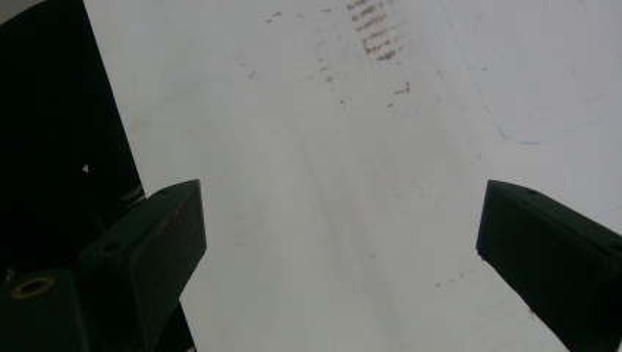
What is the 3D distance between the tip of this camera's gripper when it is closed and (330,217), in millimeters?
160

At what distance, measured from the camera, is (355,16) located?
0.282 meters

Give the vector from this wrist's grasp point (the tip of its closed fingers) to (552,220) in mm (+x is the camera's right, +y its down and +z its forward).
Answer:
(46, 2, -41)

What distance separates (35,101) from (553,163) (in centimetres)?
55.1

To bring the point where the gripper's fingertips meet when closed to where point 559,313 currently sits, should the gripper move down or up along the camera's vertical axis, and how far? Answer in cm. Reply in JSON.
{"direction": "down", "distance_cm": 2.2}

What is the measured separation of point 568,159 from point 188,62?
339 mm

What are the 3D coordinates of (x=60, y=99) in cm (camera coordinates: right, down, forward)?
(-30.3, -9.5, 38.5)

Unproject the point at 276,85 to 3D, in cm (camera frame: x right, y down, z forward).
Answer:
(-2.9, -8.0, 28.0)

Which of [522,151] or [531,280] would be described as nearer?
[531,280]

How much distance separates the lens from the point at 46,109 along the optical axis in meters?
0.383

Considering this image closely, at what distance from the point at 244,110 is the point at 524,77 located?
24.5 centimetres

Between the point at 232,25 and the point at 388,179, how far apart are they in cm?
19.4

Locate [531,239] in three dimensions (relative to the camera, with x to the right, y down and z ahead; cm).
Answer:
(5.4, 1.5, 7.7)

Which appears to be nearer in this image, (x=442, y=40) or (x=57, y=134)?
(x=442, y=40)

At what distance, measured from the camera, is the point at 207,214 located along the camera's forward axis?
0.896ft

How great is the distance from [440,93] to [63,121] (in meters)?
0.436

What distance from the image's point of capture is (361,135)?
0.274 metres

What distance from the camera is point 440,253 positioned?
0.264 m

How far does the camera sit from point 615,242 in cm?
6.3

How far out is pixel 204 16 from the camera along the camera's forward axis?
0.939ft

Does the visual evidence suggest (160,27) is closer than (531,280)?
No

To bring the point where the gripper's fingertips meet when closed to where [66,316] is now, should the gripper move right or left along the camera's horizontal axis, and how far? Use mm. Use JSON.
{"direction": "left", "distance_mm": 48}

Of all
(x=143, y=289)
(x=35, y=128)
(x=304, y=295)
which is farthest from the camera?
(x=35, y=128)

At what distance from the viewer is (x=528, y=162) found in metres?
0.268

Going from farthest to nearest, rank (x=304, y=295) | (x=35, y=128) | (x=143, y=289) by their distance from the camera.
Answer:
(x=35, y=128) → (x=304, y=295) → (x=143, y=289)

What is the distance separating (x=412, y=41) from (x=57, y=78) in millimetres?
405

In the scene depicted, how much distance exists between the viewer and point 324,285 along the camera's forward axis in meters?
0.266
